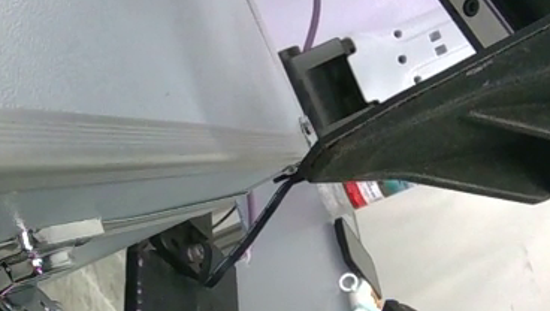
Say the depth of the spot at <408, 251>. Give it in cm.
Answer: 153.2 centimetres
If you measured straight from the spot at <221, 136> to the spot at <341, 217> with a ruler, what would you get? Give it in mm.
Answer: 772 millimetres
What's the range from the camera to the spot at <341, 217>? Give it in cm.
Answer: 91.8 centimetres
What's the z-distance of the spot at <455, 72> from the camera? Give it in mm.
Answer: 144 millimetres
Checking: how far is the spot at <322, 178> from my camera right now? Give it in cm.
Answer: 14.9 centimetres
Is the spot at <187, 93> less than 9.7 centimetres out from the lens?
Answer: no
